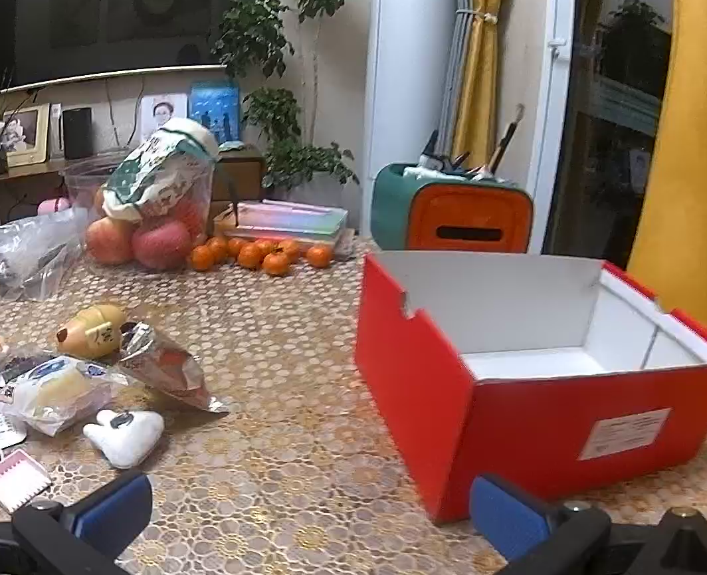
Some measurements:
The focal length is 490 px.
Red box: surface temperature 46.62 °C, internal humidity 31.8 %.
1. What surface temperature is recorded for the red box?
The red box's surface temperature is recorded as 46.62 °C.
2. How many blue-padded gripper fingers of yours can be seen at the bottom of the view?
Two
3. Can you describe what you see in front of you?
An open red box with a white interior sits on a patterned table, with fruit, small packages and a green and orange container holding pens or tools around it, and plants and a curtain behind.
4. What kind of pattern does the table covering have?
It has a lacy pattern of flower-like shapes.
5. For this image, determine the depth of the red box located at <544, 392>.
10.1 inches
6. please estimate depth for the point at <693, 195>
21.2 inches
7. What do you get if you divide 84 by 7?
12
